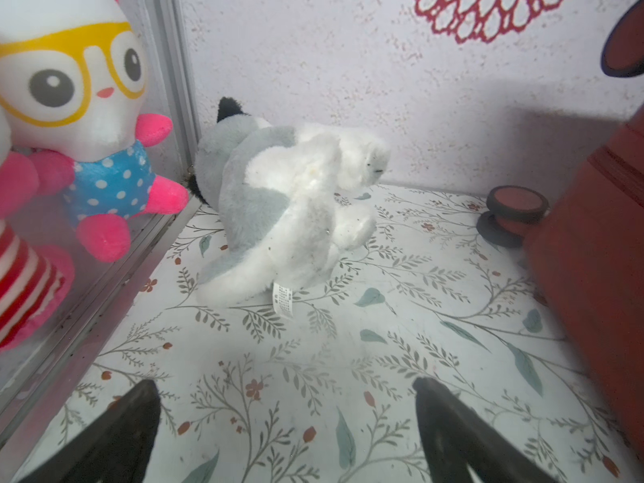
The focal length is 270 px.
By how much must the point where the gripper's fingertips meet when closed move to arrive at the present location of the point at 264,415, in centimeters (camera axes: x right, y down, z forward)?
(-3.0, 6.1, 8.6)

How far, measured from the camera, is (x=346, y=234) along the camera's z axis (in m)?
0.27

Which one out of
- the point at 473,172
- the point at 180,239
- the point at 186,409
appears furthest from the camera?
the point at 473,172

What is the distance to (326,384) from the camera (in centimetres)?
20.0

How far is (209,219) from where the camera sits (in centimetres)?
31.2

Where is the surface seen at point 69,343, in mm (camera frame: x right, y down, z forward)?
(-202, 77, 197)

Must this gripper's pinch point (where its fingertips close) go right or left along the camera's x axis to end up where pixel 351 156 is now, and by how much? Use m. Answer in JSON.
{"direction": "right", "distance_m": 0.032}

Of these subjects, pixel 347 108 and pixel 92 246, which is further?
pixel 347 108

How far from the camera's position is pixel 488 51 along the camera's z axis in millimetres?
345

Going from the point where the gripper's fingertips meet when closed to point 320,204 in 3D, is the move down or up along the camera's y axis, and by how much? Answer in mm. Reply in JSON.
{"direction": "up", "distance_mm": 76}

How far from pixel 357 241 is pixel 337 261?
30 millimetres

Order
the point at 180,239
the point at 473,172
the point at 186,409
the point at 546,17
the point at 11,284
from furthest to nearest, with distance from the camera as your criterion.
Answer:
1. the point at 473,172
2. the point at 546,17
3. the point at 180,239
4. the point at 186,409
5. the point at 11,284

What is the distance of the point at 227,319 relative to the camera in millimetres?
226

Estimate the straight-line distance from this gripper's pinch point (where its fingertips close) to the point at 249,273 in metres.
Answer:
0.10

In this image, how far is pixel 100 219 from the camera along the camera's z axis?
21.1 centimetres

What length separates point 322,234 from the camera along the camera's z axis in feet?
0.70

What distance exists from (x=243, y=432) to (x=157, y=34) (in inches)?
16.89

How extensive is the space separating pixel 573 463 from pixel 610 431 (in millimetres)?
42

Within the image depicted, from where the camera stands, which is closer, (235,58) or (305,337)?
(305,337)

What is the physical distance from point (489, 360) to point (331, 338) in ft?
0.41

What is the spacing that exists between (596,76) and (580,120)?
4.8 cm

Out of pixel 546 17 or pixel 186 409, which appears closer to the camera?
pixel 186 409

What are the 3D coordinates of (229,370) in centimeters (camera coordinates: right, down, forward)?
(-7.1, 9.1, 19.8)

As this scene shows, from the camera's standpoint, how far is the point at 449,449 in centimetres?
8.5

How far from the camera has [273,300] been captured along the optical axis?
24.3 centimetres

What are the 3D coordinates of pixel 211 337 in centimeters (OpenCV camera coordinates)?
(-9.1, 7.3, 21.4)

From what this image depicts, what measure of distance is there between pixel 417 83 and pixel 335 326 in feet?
1.04
